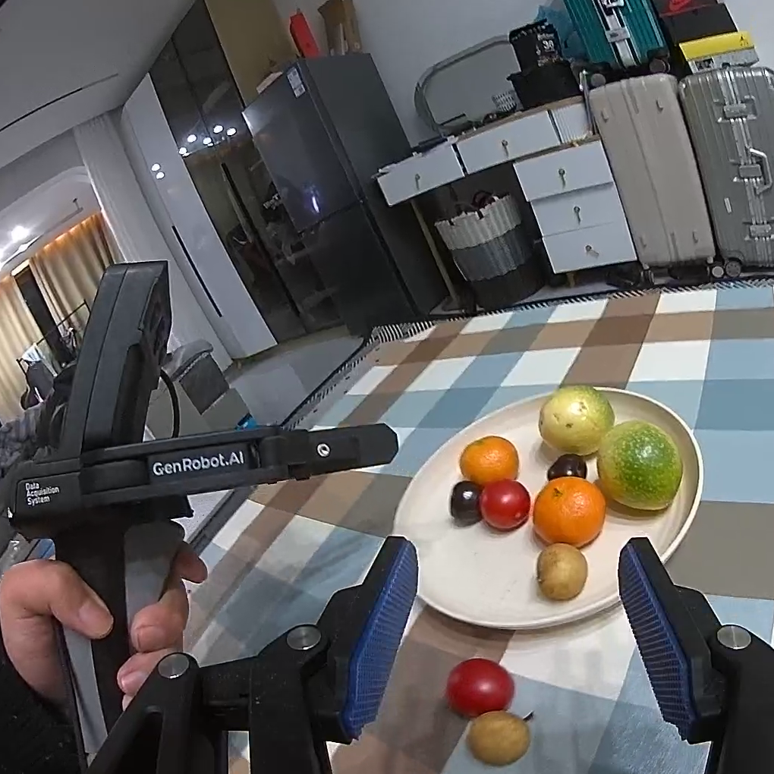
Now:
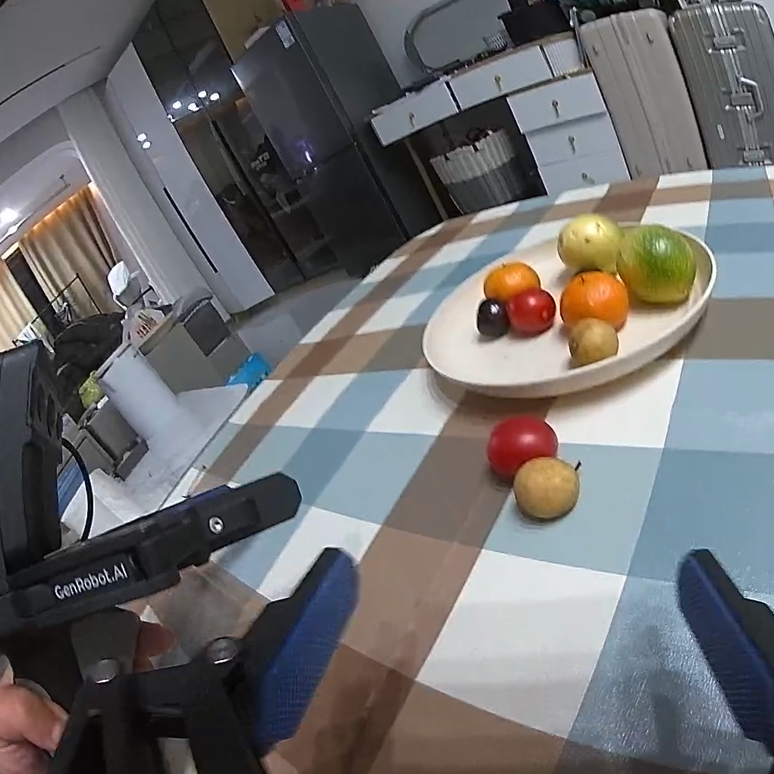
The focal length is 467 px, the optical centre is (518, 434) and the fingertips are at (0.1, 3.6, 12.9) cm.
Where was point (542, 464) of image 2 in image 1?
[495, 717]
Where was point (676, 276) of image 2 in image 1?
[658, 491]
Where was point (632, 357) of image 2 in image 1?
[598, 591]
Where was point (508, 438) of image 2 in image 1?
[467, 680]
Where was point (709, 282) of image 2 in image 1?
[696, 486]
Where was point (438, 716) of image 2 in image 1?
out of view
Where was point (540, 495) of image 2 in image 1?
[492, 748]
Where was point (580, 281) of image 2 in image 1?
[554, 491]
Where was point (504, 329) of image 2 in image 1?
[477, 518]
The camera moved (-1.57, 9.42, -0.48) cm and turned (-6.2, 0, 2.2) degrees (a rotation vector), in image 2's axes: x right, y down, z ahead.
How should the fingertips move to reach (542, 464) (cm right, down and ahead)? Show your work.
Same point in image 1: (495, 717)
Lens distortion: too large to triangulate
Depth ≈ 19.2 cm
Right of the camera = (x - centre x) · depth / focal length = (542 - 518) · 19.2 / 467 = 1.0 cm
Down from the camera = (y - centre y) · depth / focal length = (464 - 434) · 19.2 / 467 = 1.2 cm
Offset = (right, down, depth) - fingertips = (1.0, 1.2, 19.2) - (0.1, 3.6, 12.9) = (0.9, -2.4, 6.3) cm
Between the fingers? no
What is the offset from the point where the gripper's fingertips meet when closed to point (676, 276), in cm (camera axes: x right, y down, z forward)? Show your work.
Same point in image 1: (658, 491)
Lens distortion: too large to triangulate
Depth ≈ 25.3 cm
Right of the camera ≈ 9.3 cm
Down from the camera ≈ -9.3 cm
Offset = (right, down, depth) - fingertips = (9.3, -9.3, 25.3) - (0.1, 3.6, 12.9) = (9.2, -12.9, 12.4) cm
Between the fingers? no
